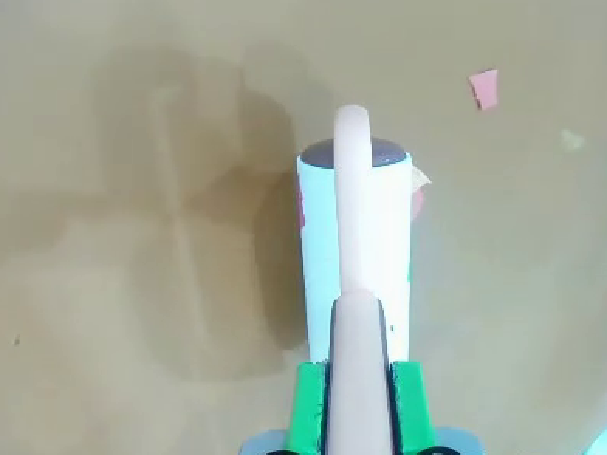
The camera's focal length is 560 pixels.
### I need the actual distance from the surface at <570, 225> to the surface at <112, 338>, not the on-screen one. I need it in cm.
35.9 centimeters

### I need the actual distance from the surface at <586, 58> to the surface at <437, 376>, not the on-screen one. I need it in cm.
26.9 centimeters

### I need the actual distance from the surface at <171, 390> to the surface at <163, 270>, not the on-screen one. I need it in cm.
5.4 centimeters

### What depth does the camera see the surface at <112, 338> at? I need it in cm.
21.2 centimeters

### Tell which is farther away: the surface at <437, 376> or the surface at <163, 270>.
the surface at <437, 376>

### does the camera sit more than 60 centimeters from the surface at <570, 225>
no

